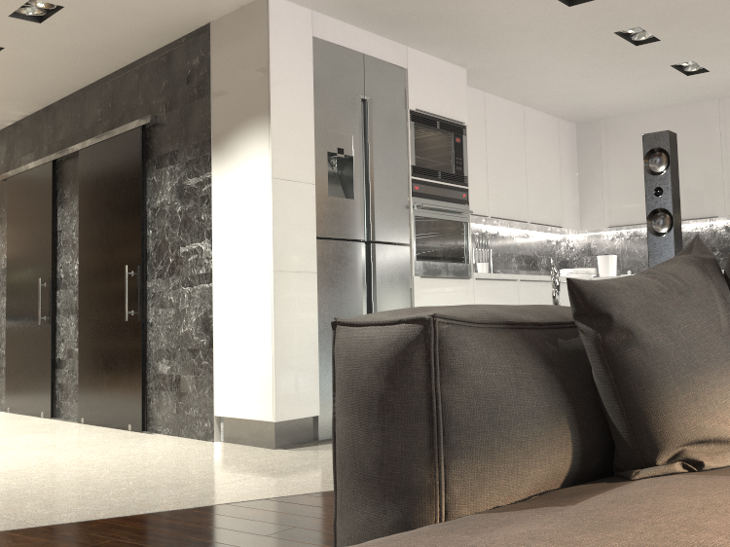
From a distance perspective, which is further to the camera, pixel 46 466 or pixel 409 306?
pixel 409 306

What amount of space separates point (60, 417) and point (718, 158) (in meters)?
5.74

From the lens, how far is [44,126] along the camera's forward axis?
288 inches

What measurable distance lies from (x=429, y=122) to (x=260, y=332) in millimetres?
2003

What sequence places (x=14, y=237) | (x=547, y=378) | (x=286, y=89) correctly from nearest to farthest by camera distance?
(x=547, y=378) → (x=286, y=89) → (x=14, y=237)

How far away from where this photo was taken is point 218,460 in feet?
14.5

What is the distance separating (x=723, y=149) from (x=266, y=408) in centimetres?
464

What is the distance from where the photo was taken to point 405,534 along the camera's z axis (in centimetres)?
111

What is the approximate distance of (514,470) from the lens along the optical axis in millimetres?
1302

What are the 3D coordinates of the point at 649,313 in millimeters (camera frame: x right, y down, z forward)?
(451, 65, 1320)

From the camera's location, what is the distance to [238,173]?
16.4ft

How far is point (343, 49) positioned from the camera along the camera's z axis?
523cm

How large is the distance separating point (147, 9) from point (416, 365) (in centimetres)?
432

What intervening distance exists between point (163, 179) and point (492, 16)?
2345mm

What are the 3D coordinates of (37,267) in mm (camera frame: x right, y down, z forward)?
(-2603, -56, 7234)

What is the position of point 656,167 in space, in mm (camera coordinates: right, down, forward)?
(971, -352, 2760)

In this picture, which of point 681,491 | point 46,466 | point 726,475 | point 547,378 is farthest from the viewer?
point 46,466

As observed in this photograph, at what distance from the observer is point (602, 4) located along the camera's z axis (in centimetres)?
490

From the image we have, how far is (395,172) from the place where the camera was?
554 centimetres

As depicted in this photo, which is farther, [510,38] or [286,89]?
[510,38]

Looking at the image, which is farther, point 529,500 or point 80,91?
point 80,91

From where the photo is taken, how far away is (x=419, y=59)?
19.0ft

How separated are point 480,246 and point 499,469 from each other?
5.68 metres
